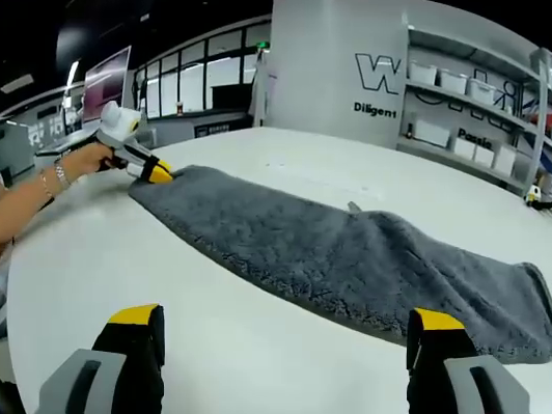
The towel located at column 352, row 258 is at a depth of 21.0 cm.
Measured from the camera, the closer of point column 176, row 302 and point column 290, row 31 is point column 176, row 302.
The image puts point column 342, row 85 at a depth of 222.6 cm.
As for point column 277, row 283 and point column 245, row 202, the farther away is point column 245, row 202.
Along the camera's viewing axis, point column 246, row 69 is 328.3 cm out.
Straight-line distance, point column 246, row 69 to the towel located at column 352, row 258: 399.3 cm.
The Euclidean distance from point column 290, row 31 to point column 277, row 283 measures 298.8 cm.
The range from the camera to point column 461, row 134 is 168.8 cm.
